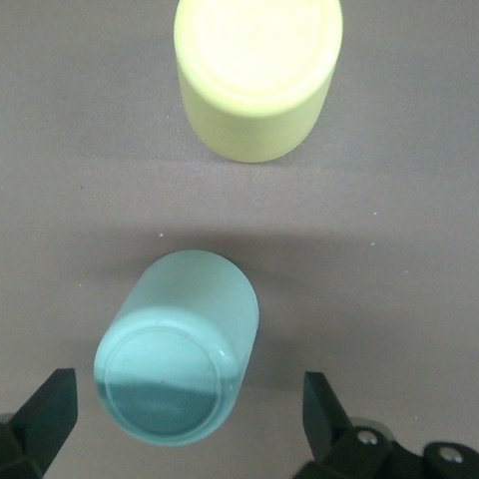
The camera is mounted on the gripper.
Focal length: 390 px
**Question:** In the camera's view, should the gripper head left or right to get from the light blue cup at (x=171, y=361) to the yellow cup at (x=257, y=59)?
A) left
B) right
**Answer:** B

**Question:** If this shot were displayed mirrored, like a selfie preview, is the yellow cup at (x=257, y=59) on the left or right of the light blue cup at (x=171, y=361)?
A) left
B) right
**Answer:** A

**Question:** In a top-to-bottom list of what's in the photo, would the light blue cup at (x=171, y=361) be placed after the yellow cup at (x=257, y=59)?
A) yes
B) no
**Answer:** A

